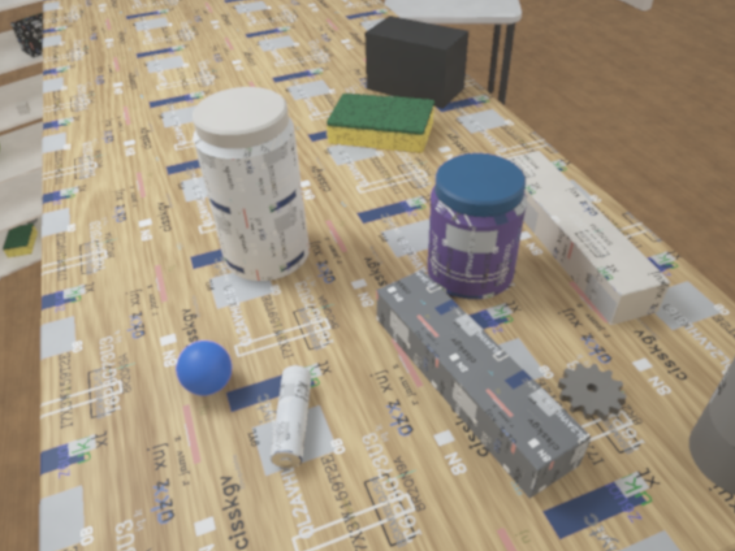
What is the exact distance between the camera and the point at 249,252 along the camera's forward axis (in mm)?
513

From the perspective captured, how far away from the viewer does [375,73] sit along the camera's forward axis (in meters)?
0.777

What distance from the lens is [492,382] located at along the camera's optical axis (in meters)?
0.412

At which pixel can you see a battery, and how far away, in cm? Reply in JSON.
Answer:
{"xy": [292, 417], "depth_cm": 41.5}

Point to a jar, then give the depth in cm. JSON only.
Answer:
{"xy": [475, 225], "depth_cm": 45.8}

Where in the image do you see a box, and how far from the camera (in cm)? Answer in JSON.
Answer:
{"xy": [588, 244], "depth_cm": 51.2}

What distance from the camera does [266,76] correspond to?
84.0 cm

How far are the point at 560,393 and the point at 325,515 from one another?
0.617 ft

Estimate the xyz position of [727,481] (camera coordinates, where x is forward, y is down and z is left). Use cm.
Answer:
(38.5, 12.8, -22.3)

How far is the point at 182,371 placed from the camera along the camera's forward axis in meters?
0.432

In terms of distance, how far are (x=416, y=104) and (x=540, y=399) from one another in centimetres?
41.7

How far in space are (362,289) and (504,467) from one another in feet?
0.640

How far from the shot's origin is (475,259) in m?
0.480

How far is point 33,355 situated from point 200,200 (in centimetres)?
119.8

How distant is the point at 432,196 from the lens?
1.588ft

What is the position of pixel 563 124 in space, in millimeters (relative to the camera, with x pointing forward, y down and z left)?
(2324, -572, -741)

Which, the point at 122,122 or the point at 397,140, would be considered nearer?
the point at 397,140

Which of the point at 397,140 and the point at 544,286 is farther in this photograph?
the point at 397,140

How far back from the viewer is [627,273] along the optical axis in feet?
1.593

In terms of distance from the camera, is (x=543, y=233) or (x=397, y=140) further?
(x=397, y=140)
